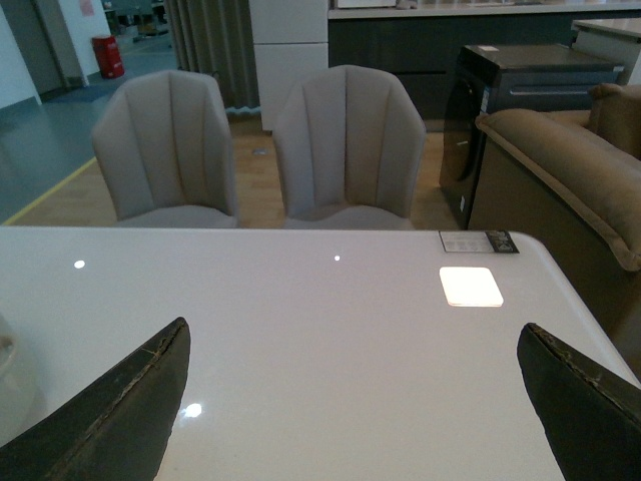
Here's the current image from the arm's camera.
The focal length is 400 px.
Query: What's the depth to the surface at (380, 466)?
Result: 422 millimetres
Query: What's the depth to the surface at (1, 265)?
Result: 739 millimetres
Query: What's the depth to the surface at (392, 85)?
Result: 1134 millimetres
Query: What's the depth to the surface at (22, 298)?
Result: 657 millimetres
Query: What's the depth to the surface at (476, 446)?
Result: 438 millimetres
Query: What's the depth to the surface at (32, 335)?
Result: 583 millimetres
